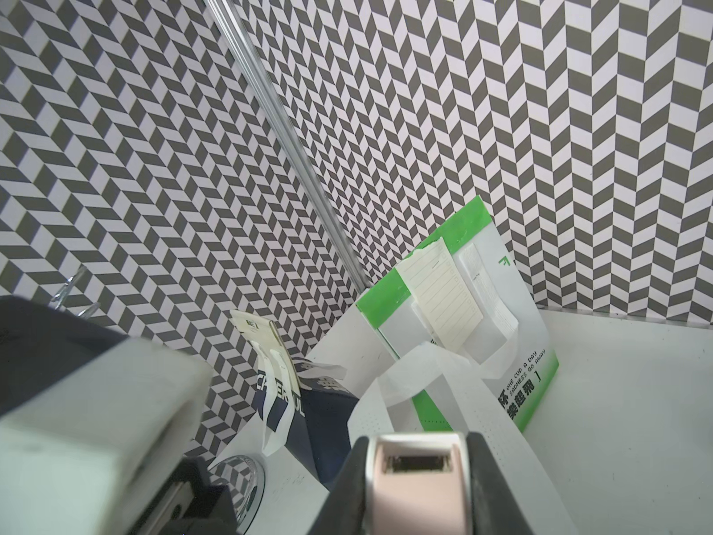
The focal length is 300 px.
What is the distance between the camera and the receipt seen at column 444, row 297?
about 32.7 centimeters
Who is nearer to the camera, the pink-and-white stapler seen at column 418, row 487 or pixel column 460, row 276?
the pink-and-white stapler seen at column 418, row 487
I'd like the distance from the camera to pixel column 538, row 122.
about 36.7 centimeters
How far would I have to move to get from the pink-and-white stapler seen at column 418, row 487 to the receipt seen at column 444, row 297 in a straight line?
about 28.1 centimeters
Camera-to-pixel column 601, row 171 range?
about 34.4 centimeters
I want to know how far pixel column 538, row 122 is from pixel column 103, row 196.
about 64.1 centimeters
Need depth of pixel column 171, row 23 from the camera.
about 56.7 centimeters
